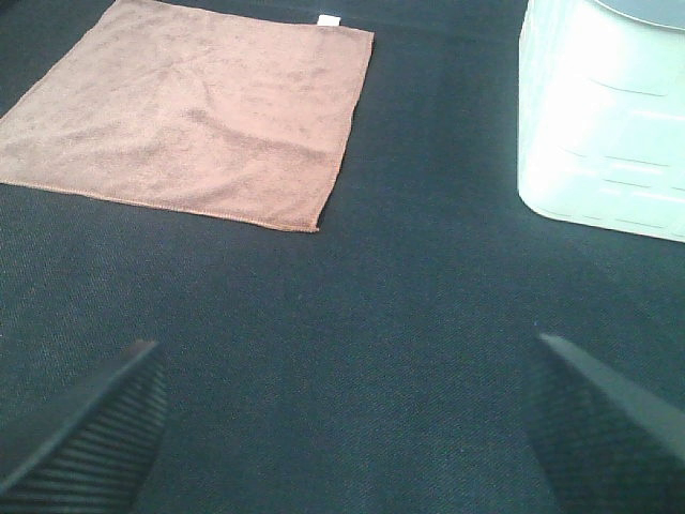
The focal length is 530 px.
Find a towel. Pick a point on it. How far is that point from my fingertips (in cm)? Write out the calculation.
Where the fingertips would meet: pixel (343, 377), depth ≈ 12.0 cm
Towel: pixel (194, 107), depth ≈ 55.2 cm
Ahead = object depth - fingertip depth = 55.2 - 12.0 = 43.2 cm
Right of the fingertips ≈ -15.3 cm
Down from the fingertips ≈ -16.6 cm
Total distance = sqrt(ahead^2 + right^2 + down^2) = sqrt(43.2^2 + (-15.3)^2 + (-16.6)^2) = 48.7 cm
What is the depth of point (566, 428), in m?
0.102
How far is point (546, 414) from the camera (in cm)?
11.0
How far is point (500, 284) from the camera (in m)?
0.433
